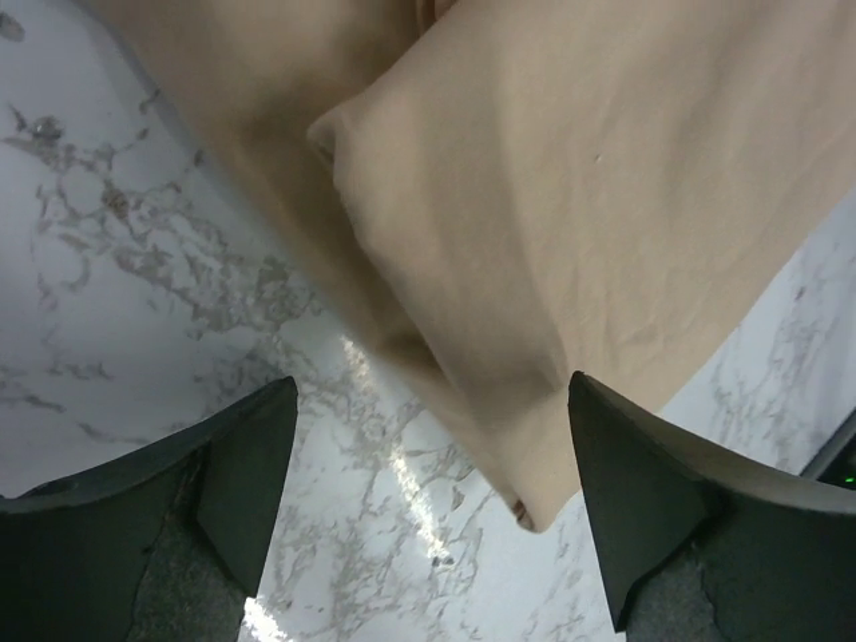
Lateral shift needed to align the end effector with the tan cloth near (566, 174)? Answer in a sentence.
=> Laterally, the tan cloth near (566, 174) lies away from the gripper tips by 3.6 centimetres right.
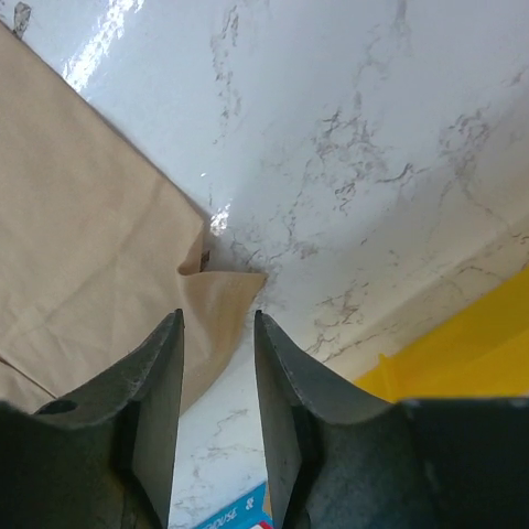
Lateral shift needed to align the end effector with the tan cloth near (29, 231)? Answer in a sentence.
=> Laterally, the tan cloth near (29, 231) lies away from the gripper tips by 9.6 centimetres left.
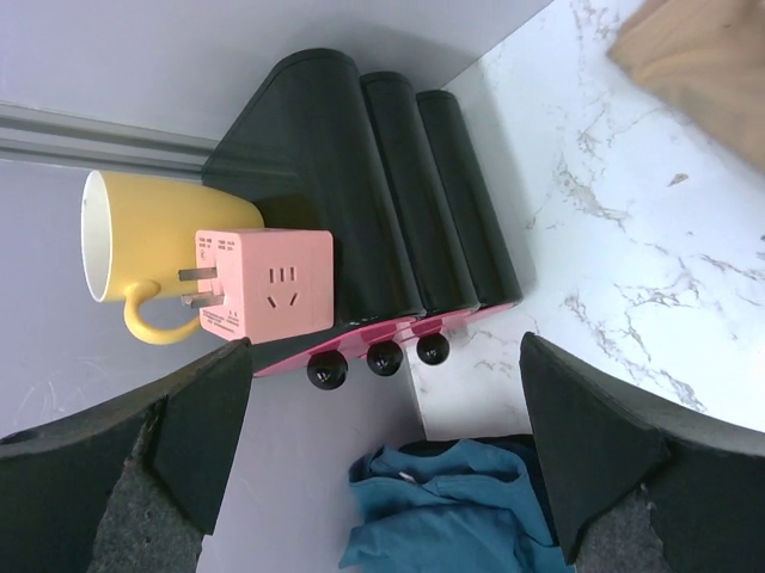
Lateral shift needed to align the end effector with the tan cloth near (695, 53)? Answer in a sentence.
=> Laterally, the tan cloth near (695, 53) lies away from the gripper tips by 19.8 centimetres right.
